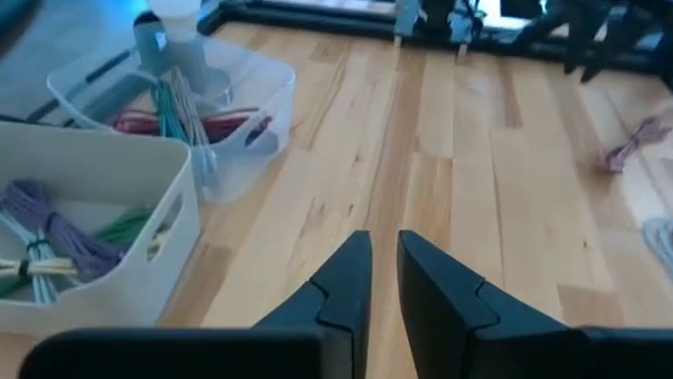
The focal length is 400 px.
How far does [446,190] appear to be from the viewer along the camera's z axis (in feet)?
1.309

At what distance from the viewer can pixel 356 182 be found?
15.89 inches

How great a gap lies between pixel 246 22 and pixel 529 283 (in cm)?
62.6

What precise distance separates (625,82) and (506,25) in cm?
21.5

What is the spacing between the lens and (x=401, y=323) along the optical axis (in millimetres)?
292

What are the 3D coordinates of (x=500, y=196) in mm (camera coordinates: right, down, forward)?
(165, 7, 393)

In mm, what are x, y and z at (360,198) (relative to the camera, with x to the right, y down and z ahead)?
(24, 9, 387)

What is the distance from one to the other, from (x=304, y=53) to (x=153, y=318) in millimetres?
463

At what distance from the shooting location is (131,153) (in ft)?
1.053

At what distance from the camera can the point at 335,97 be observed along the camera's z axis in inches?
20.71

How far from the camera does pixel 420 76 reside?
57.7 cm

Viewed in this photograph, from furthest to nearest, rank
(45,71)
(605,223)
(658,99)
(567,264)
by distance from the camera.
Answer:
1. (45,71)
2. (658,99)
3. (605,223)
4. (567,264)

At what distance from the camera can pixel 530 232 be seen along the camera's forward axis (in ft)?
1.174

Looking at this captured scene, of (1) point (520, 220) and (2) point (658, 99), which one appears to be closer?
(1) point (520, 220)

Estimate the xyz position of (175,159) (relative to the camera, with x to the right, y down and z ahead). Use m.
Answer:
(-0.128, -0.024, 0.317)

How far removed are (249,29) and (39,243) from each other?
1.629 feet

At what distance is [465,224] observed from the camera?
36.4 cm

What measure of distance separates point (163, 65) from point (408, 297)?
1.548 feet

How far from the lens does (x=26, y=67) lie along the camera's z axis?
2.312m

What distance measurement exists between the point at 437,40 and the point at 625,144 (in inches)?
12.58

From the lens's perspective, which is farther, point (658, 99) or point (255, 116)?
point (658, 99)

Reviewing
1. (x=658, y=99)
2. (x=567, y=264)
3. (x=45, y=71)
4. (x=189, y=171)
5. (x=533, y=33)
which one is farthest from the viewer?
(x=45, y=71)

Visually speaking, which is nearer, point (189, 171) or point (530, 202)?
point (189, 171)
